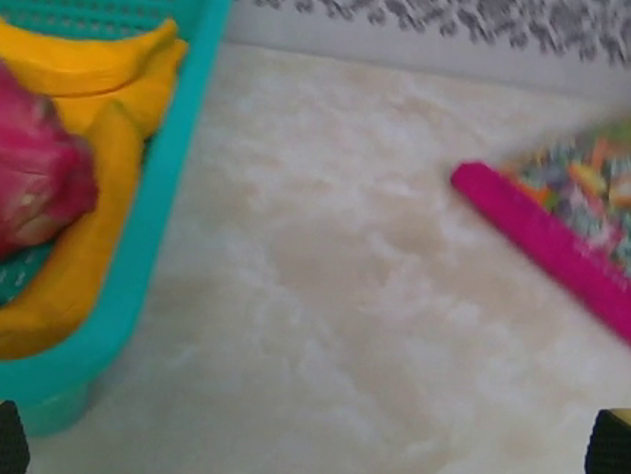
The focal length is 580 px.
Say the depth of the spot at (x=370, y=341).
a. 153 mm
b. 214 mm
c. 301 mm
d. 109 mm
c.
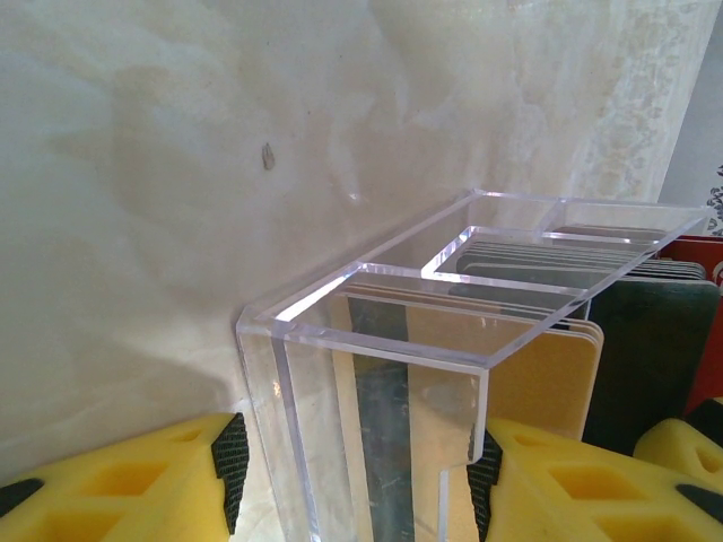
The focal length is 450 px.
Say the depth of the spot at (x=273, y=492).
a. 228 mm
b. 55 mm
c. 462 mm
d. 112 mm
d.
